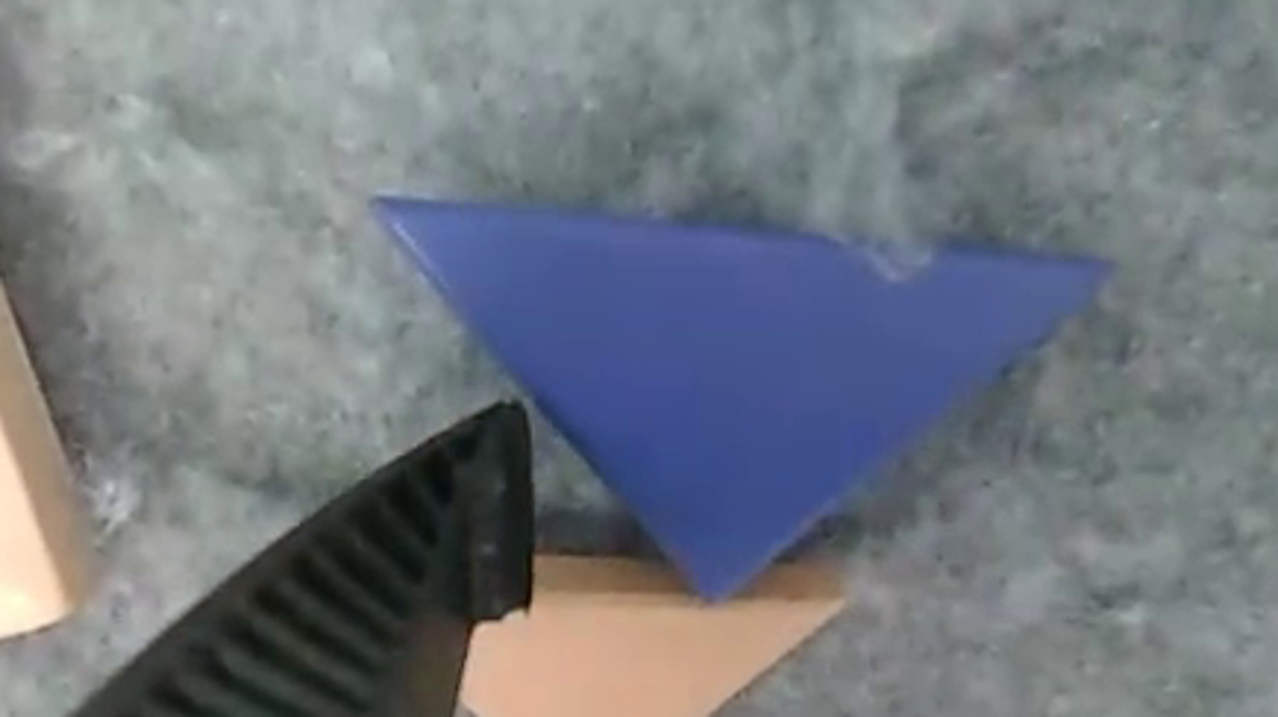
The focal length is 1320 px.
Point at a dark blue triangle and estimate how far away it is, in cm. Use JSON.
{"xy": [733, 374], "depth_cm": 11.8}
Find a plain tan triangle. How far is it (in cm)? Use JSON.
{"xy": [589, 683], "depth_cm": 12.7}
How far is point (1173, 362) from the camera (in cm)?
12.9
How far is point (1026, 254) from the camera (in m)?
0.122
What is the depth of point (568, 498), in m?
0.131
